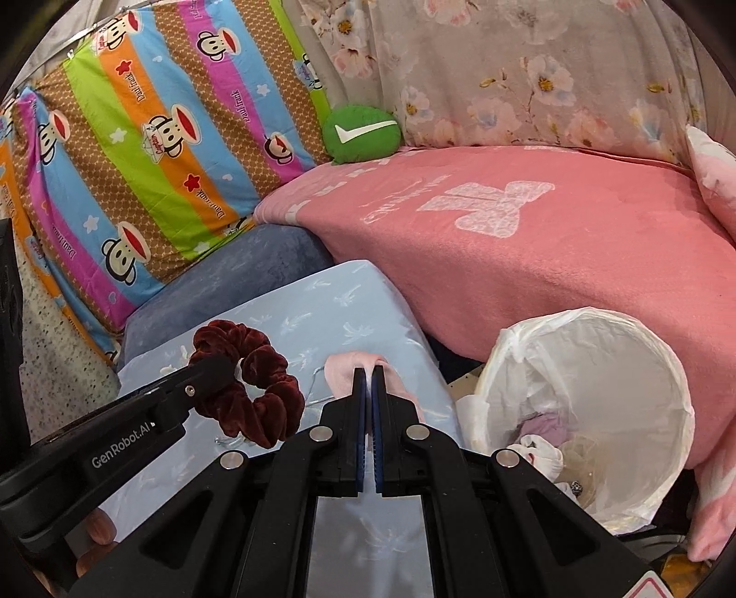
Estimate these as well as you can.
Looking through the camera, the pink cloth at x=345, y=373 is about 136 mm away.
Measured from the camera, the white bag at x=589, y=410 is 308 mm away.
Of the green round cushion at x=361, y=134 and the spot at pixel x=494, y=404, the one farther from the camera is the green round cushion at x=361, y=134.
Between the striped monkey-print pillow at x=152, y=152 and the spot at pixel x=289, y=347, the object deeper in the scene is the striped monkey-print pillow at x=152, y=152.
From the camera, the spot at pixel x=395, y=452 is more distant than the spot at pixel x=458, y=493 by 20 mm.
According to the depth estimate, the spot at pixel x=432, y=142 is 1028 mm from the camera.
